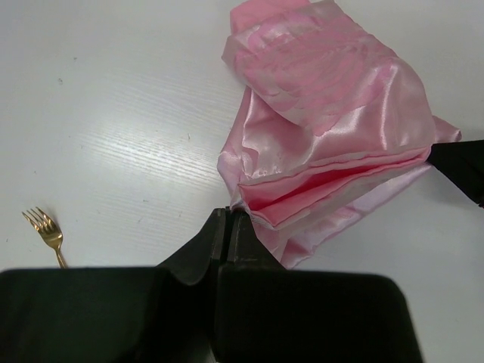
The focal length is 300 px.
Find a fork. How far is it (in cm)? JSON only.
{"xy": [51, 234], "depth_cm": 36.7}
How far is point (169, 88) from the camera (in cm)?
36.1
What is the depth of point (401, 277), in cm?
38.2
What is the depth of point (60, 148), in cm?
36.2
